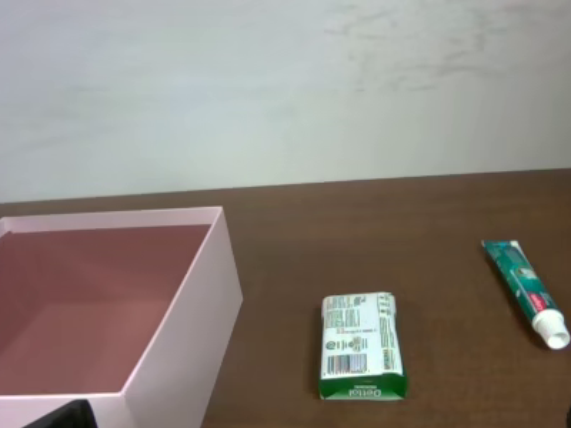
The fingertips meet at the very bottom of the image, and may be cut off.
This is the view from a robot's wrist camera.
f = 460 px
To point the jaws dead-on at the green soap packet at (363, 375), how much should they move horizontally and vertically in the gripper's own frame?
Right by 2.6 cm; down by 11.8 cm.

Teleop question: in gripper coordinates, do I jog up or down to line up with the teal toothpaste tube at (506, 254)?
Down.

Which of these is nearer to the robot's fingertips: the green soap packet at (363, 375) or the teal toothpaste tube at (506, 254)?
The green soap packet.

